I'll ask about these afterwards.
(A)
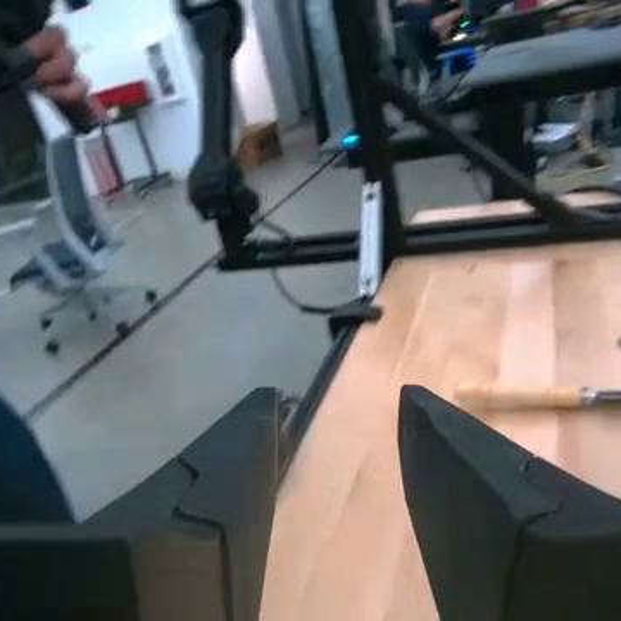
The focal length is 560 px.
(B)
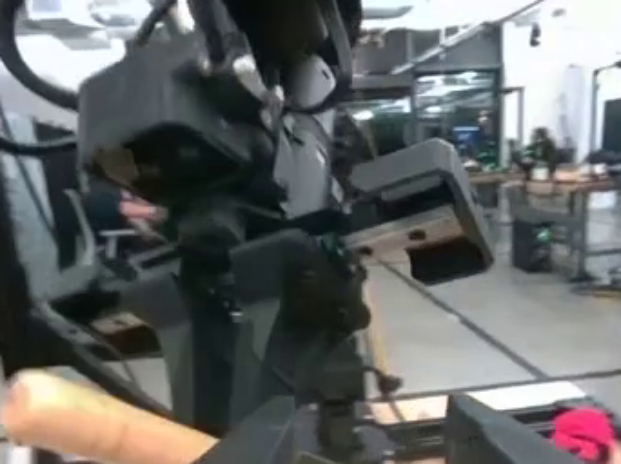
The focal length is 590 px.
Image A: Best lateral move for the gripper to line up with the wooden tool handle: right.
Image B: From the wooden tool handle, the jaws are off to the right as seen in the photo.
